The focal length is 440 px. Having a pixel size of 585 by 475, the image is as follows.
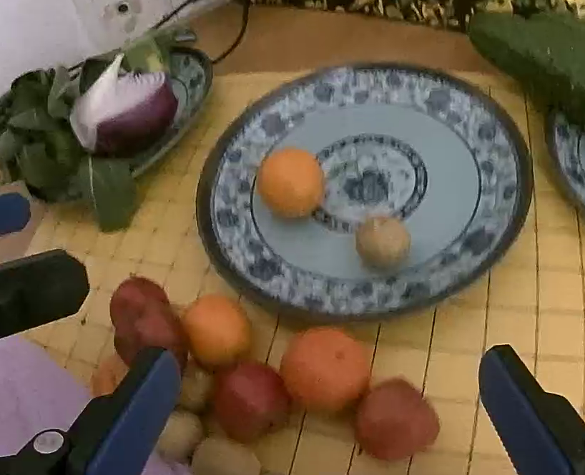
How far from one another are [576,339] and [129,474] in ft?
0.580

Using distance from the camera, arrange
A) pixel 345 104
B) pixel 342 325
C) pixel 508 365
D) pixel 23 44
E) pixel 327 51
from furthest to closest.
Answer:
1. pixel 23 44
2. pixel 327 51
3. pixel 345 104
4. pixel 342 325
5. pixel 508 365

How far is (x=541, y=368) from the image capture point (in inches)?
6.20

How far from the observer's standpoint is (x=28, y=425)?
0.632 feet

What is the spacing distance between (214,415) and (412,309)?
91 mm

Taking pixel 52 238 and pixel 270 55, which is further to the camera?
pixel 270 55

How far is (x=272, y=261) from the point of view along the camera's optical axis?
214 millimetres

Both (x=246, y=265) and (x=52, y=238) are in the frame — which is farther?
(x=52, y=238)

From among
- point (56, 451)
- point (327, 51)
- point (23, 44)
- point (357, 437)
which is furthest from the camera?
point (23, 44)

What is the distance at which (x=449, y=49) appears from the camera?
0.967 feet

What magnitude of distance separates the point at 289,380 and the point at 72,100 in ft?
0.824

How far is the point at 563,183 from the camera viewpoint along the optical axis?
188 mm

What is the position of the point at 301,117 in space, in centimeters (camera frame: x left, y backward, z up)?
(-0.5, -26.7, 7.4)

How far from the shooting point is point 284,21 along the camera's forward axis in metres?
0.374

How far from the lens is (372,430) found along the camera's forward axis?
0.471 ft

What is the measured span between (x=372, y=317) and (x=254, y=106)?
0.157m

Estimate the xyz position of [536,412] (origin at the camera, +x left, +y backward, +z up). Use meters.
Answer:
(-0.049, -0.075, -0.037)

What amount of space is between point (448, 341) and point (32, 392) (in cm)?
21.9

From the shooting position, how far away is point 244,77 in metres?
0.324

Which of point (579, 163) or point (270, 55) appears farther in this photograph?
point (270, 55)

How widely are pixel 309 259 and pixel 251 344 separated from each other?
0.051 meters

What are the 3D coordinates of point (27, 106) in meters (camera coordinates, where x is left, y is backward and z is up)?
(0.180, -0.248, 0.086)

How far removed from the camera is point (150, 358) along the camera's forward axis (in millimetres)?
105
